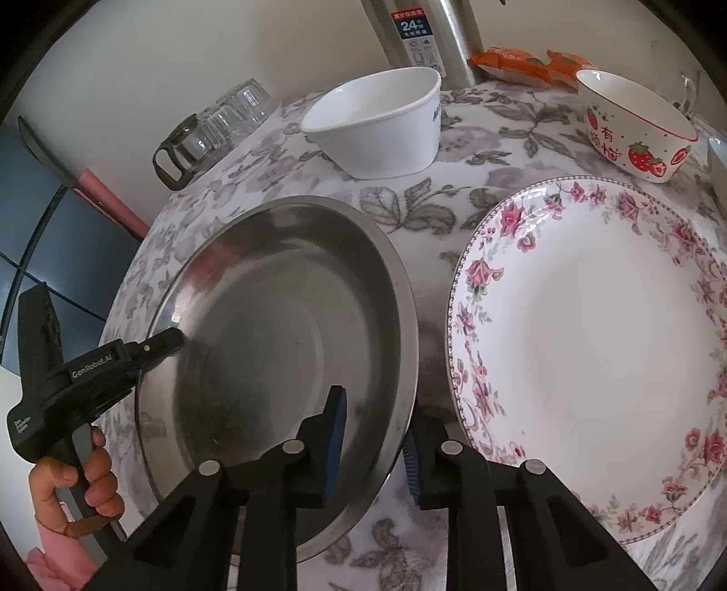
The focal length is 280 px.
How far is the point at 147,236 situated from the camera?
0.420m

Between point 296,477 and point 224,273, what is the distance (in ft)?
0.609

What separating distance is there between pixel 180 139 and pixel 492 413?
1.901 feet

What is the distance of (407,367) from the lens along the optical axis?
9.9cm

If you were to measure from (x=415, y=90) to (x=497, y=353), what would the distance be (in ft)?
0.712

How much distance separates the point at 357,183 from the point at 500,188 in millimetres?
110

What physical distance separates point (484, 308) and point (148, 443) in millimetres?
242

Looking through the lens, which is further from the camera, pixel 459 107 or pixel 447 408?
pixel 459 107

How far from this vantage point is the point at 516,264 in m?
0.125

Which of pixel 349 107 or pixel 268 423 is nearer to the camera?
pixel 268 423

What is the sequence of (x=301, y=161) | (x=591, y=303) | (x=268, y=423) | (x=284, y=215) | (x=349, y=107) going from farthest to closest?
(x=301, y=161) > (x=349, y=107) > (x=284, y=215) > (x=268, y=423) > (x=591, y=303)

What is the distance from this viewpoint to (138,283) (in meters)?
0.337

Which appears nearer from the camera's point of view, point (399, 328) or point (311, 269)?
point (399, 328)

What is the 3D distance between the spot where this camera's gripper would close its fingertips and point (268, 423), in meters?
0.067

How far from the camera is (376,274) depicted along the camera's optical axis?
13.2 centimetres

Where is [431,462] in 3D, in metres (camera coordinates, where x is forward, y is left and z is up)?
(0.072, -0.018, -0.041)

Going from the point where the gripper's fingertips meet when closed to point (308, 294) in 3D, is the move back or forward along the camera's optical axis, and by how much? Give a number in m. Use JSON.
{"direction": "forward", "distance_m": 0.042}

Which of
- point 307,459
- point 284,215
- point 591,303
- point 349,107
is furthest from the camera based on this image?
point 349,107

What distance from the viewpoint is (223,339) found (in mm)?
189

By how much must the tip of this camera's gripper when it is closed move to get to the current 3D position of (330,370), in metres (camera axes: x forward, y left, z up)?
(0.019, 0.021, 0.010)

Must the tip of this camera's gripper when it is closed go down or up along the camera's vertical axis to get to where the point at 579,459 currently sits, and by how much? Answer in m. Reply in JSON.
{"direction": "down", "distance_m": 0.023}

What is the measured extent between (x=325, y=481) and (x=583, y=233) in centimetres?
16.7

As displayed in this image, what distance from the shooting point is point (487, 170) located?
16.6 cm

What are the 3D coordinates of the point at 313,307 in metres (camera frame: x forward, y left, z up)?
(0.167, 0.033, 0.008)

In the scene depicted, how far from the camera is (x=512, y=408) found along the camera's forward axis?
10.3 centimetres

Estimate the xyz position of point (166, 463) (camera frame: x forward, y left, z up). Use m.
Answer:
(0.143, 0.146, -0.103)

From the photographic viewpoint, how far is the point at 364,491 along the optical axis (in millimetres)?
81
